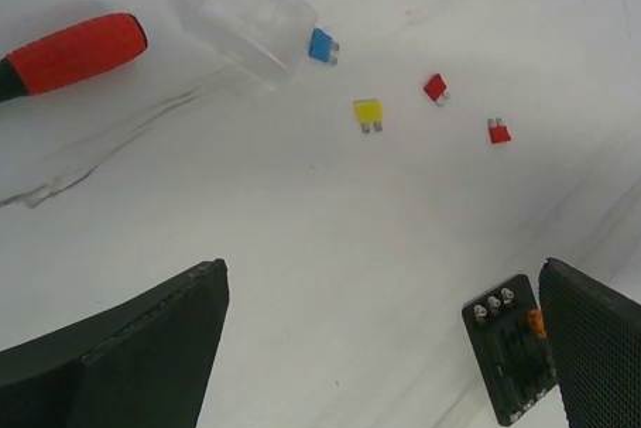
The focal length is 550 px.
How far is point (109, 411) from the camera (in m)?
0.097
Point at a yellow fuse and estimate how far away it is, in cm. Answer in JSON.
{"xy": [369, 112], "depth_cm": 35.2}
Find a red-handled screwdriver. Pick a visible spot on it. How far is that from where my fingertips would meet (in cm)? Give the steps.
Where the fingertips would meet: pixel (359, 266), depth ≈ 15.0 cm
Red-handled screwdriver: pixel (89, 48), depth ≈ 23.9 cm
Ahead = object depth − fingertip depth = 23.9 − 15.0 = 8.9 cm
Right of the fingertips ≈ -12.1 cm
Down from the fingertips ≈ -8.4 cm
Straight-line distance = √(ahead² + right² + down²) = √(8.9² + (-12.1)² + (-8.4)²) = 17.2 cm
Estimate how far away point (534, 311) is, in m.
0.382
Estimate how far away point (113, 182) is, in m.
0.254
